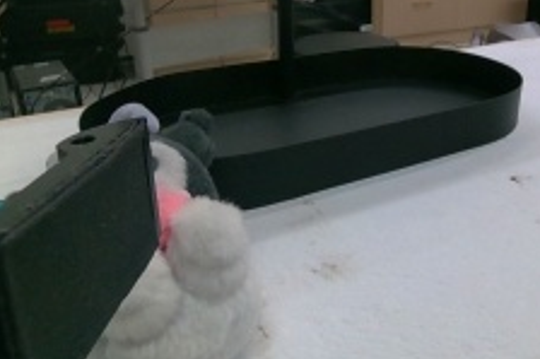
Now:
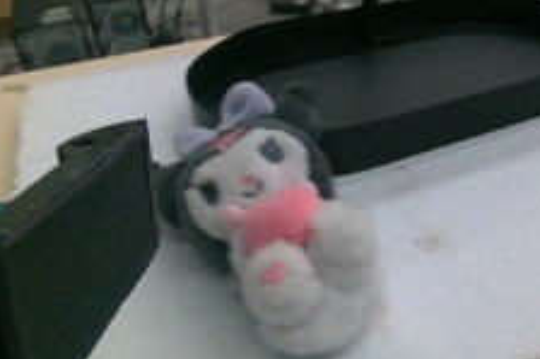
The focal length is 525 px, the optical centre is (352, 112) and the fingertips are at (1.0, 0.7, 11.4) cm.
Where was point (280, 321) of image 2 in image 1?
[124, 333]
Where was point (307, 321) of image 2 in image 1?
[159, 334]
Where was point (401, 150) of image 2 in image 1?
[306, 186]
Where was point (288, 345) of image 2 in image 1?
out of view
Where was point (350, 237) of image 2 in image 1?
[213, 231]
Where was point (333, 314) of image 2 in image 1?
[193, 325]
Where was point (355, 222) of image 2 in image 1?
[221, 218]
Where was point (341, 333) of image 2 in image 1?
[201, 349]
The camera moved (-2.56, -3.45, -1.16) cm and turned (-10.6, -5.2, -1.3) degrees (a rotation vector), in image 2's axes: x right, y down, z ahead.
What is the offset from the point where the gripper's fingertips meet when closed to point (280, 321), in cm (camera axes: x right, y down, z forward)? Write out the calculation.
Same point in image 1: (124, 333)
Lens distortion: small
Without the rotation = (124, 333) rotated by (10.6, 5.2, 1.3) degrees = (186, 216)
Disparity in y = 216 − 321 = -105 px
Pixels from centre = 216 − 112 = 104 px
Depth = (focal length × move down − pixels from centre × move ahead) ÷ disparity = (525 × (-3.45) − 104 × (-1.16)) ÷ (-105) = (-1811.25 − (-120.64)) ÷ (-105) = -1690.61 ÷ (-105) = 16.1 cm
Right of the camera = (x − centre x) × depth ÷ focal length = (280 − 352) × 16.1 ÷ 525 = -2.2 cm
Down from the camera = (y − centre y) × depth ÷ focal length = (321 − 112) × 16.1 ÷ 525 = 6.4 cm
From the fingertips = (right, down, depth) − fingertips = (-2.2, 6.4, 16.1) − (1.0, 0.7, 11.4) = (-3.2, 5.7, 4.7) cm
Between the fingers? no
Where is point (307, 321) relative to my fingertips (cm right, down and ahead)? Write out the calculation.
Same point in image 1: (159, 334)
Lens distortion: small
Without the rotation = (159, 334) rotated by (10.6, 5.2, 1.3) degrees = (217, 219)
Disparity in y = 219 − 321 = -102 px
Pixels from centre = 219 − 112 = 107 px
Depth = (focal length × move down − pixels from centre × move ahead) ÷ disparity = (525 × (-3.45) − 107 × (-1.16)) ÷ (-102) = (-1811.25 − (-124.12)) ÷ (-102) = -1687.13 ÷ (-102) = 16.5 cm
Right of the camera = (x − centre x) × depth ÷ focal length = (307 − 352) × 16.5 ÷ 525 = -1.4 cm
Down from the camera = (y − centre y) × depth ÷ focal length = (321 − 112) × 16.5 ÷ 525 = 6.6 cm
From the fingertips = (right, down, depth) − fingertips = (-1.4, 6.6, 16.5) − (1.0, 0.7, 11.4) = (-2.4, 5.9, 5.1) cm
Between the fingers? no
